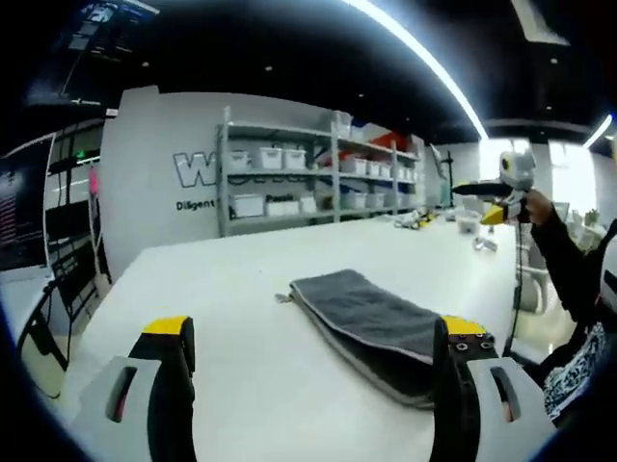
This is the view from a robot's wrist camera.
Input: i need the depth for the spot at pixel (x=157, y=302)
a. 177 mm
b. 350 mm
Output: b
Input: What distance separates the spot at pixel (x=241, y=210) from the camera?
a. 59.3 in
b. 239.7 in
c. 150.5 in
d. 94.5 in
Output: d
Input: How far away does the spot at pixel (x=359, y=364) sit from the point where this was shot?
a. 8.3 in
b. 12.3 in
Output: a
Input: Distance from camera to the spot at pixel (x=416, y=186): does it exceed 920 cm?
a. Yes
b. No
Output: b
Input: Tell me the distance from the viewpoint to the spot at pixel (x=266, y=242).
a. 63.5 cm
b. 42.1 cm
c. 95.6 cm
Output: c
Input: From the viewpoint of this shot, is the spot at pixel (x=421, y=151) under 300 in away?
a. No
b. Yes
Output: b
